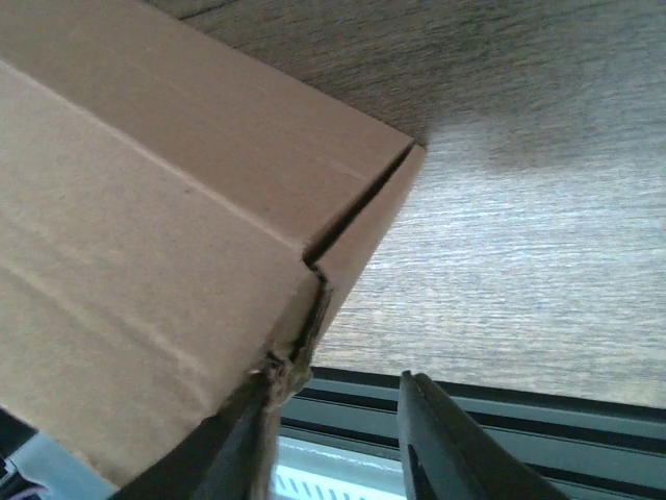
I need the offset from my fingertips to the box at pixel (198,203) along my own left/right, up/down and forward/back axes. A rough figure will do. Write numbers in words.
left thirty-two millimetres, up forty-two millimetres, forward sixteen millimetres

